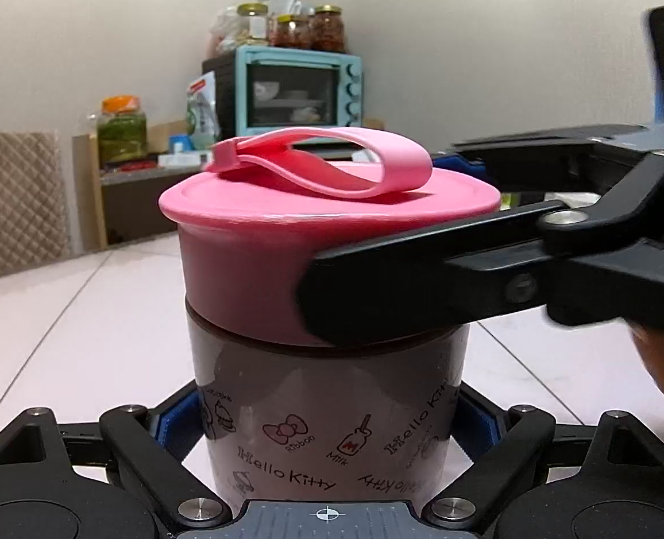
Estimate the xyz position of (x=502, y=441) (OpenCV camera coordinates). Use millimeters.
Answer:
(36, 36, 81)

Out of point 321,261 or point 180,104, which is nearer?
point 321,261

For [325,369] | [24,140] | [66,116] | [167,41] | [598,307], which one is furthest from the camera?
[167,41]

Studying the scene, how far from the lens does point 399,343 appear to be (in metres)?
0.088

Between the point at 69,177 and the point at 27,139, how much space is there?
19.6 centimetres

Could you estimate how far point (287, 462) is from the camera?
0.093 metres

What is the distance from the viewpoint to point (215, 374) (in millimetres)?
96

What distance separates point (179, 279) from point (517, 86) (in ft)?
3.076

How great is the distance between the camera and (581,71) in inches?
31.70

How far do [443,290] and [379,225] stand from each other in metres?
0.017

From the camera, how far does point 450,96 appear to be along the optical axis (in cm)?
109.9

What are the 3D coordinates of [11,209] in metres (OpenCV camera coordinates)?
(-0.815, -0.159, 0.870)

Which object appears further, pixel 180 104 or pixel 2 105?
pixel 180 104

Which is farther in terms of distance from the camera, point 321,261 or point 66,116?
point 66,116

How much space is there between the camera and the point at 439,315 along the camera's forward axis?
0.250 feet

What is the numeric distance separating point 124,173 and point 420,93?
837 mm

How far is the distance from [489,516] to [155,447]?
0.216 feet

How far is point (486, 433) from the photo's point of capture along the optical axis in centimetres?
9.9

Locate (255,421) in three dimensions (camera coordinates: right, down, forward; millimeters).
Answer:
(-17, 34, 93)

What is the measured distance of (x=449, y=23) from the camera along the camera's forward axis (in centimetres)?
103.2

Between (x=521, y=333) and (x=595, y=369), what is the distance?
0.235 feet

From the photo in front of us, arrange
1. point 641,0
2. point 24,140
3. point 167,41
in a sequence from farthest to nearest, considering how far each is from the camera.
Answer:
1. point 167,41
2. point 24,140
3. point 641,0

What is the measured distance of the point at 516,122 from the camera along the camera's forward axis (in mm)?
972
